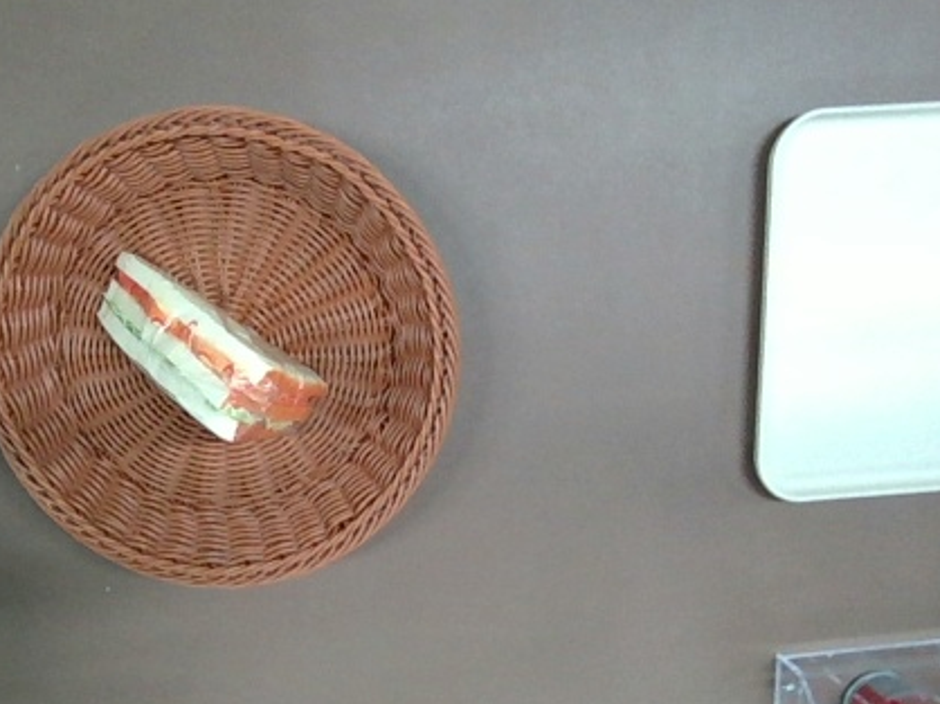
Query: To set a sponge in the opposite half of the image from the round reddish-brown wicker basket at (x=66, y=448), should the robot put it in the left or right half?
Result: right
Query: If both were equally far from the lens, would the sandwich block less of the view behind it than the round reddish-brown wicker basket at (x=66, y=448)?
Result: yes
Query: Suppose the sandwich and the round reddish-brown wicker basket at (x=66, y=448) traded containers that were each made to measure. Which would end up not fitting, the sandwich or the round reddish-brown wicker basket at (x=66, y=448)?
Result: the round reddish-brown wicker basket
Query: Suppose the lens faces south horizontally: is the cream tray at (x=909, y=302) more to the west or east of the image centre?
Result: west
